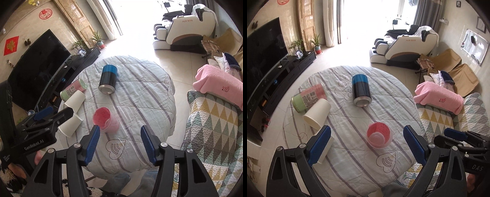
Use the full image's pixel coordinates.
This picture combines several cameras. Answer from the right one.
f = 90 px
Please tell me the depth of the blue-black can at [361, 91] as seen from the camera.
30.2 centimetres.
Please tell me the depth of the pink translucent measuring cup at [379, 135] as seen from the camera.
27.2 centimetres.
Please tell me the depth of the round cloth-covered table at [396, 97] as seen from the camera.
37.0 centimetres.
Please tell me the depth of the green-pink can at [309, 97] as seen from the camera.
27.3 centimetres.
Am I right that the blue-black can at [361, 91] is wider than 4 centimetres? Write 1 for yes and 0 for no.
1
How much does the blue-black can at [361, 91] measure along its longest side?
12.3 centimetres.
